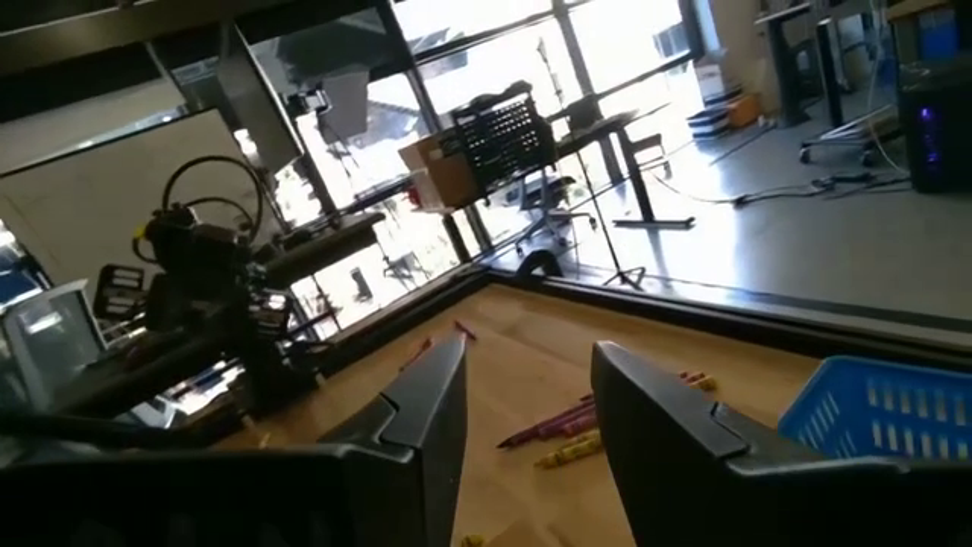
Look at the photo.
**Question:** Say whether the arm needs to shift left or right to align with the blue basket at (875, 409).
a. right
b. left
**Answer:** a

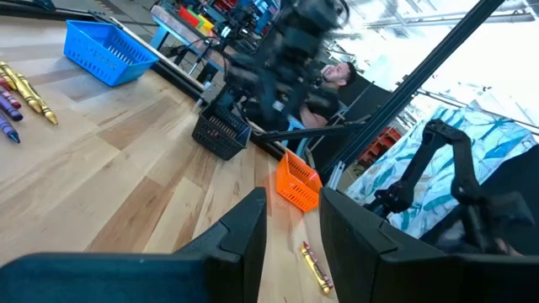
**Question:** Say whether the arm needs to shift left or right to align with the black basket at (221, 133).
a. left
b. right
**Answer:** a

